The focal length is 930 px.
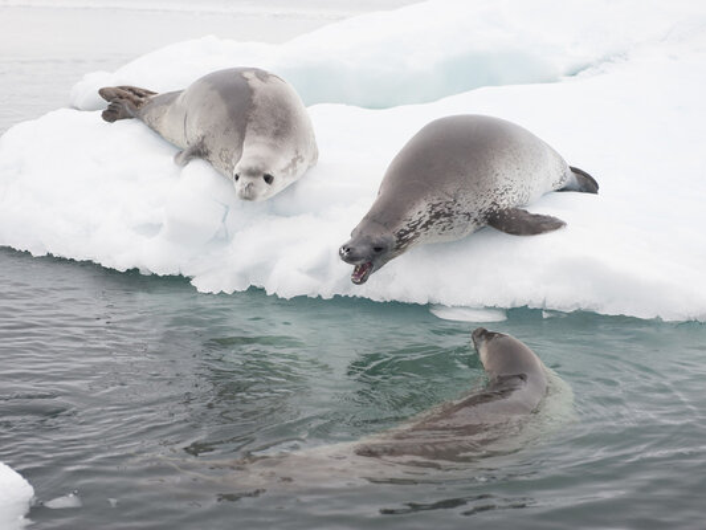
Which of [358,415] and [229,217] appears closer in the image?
[358,415]

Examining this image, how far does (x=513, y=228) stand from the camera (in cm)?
622

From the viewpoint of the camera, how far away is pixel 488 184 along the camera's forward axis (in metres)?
6.35

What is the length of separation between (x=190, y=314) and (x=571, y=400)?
2.60 metres

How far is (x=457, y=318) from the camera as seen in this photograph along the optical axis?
596 cm

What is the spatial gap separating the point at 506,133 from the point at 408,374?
244 cm

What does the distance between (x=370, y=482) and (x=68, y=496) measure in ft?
3.81

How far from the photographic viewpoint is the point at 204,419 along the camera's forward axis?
14.3ft

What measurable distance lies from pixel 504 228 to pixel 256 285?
5.77ft

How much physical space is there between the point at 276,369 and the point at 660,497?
2209mm

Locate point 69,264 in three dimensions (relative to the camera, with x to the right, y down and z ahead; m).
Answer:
(-2.15, -0.01, 7.08)

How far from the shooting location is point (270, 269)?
6.50 meters

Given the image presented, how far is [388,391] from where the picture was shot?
4.83m

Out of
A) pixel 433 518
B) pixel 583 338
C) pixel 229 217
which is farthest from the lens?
pixel 229 217

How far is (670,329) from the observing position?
5.74m

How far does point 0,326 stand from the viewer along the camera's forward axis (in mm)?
5716

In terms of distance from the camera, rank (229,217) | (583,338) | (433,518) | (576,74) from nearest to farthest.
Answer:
(433,518), (583,338), (229,217), (576,74)

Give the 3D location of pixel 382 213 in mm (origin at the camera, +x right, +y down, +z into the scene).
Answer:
(188, -329, 6004)

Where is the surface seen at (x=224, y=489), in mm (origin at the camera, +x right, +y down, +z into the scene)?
(-498, 870, 3612)

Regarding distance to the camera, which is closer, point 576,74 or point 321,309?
point 321,309

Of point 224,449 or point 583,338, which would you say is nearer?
point 224,449

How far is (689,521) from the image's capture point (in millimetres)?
3503

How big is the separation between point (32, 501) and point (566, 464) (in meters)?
2.16
